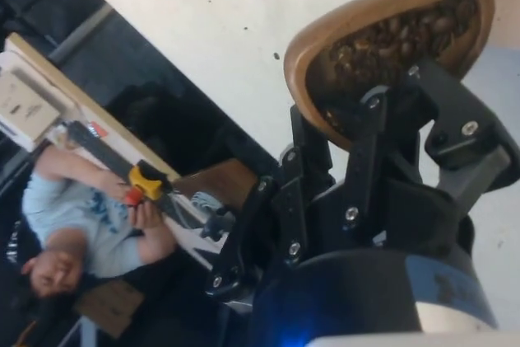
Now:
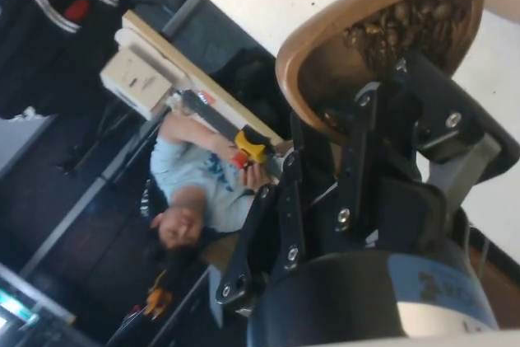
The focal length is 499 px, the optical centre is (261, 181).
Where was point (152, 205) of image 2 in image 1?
[22, 250]
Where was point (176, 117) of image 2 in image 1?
[58, 151]
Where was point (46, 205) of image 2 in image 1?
out of view
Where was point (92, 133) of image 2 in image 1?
out of view
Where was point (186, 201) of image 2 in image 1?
[63, 244]
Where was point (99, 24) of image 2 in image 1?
out of view
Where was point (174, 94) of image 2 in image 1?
[59, 125]
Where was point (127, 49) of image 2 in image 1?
[10, 74]
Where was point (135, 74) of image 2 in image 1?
[18, 101]
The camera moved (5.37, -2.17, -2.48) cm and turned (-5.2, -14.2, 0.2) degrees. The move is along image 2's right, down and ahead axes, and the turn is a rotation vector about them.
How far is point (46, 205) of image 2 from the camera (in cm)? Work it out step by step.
In image 1: out of view, so can't triangulate
Depth by eye ≈ 417.9 cm
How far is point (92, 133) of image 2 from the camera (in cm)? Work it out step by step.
In image 1: out of view, so can't triangulate
Depth by eye ≈ 401.3 cm
